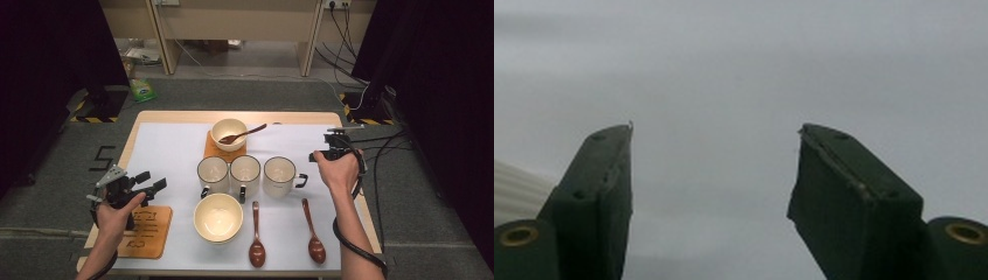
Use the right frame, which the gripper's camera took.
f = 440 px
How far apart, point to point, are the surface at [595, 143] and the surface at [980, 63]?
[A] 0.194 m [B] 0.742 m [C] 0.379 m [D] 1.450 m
A

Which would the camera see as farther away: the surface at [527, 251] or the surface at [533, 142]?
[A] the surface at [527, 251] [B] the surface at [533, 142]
B

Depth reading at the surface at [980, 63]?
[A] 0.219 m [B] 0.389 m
A

